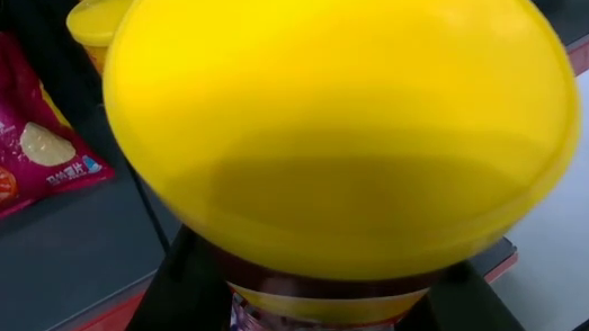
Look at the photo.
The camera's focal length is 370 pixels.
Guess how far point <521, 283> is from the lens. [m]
I'd say 1.216 meters.
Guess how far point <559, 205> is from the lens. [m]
I'd say 1.344 meters.
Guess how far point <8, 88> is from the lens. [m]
I'd say 0.360 meters.
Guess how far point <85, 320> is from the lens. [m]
I'd say 0.290 meters.
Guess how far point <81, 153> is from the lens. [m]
I'd say 0.383 meters.
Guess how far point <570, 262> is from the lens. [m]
I'd say 1.248 meters.
